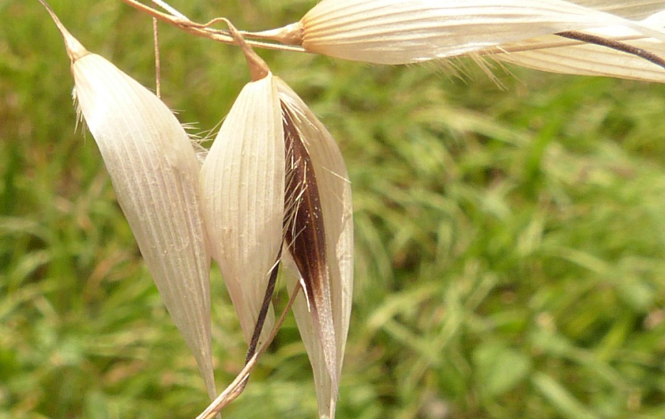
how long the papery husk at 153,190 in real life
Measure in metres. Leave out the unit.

0.023

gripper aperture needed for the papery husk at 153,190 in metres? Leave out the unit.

0.005

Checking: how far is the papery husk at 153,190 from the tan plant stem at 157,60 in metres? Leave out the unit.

0.011

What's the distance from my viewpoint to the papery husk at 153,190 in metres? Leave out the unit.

0.059

